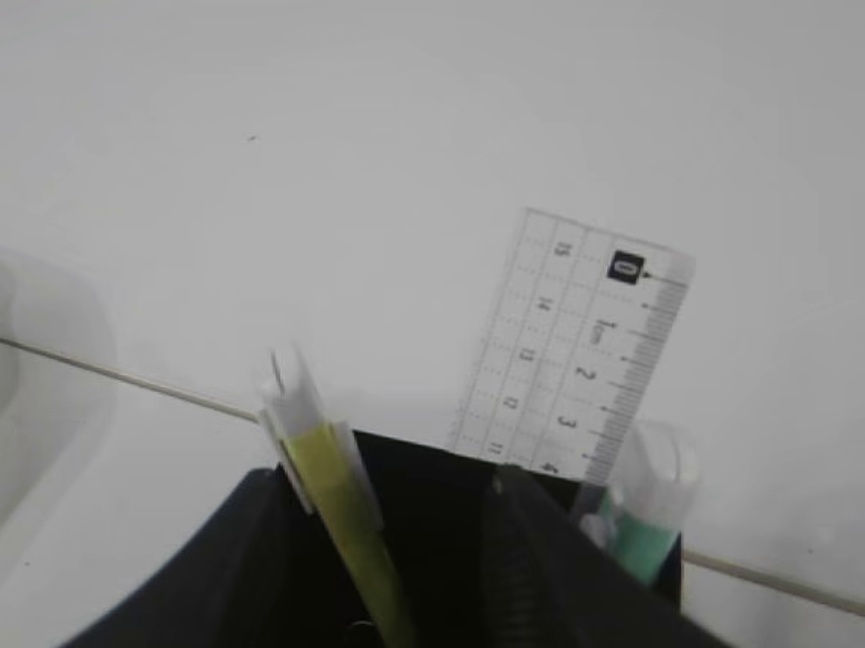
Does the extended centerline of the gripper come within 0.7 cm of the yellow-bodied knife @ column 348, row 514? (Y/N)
N
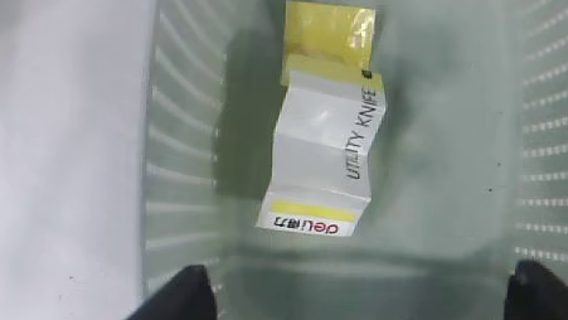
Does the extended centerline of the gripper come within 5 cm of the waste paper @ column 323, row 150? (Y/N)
Y
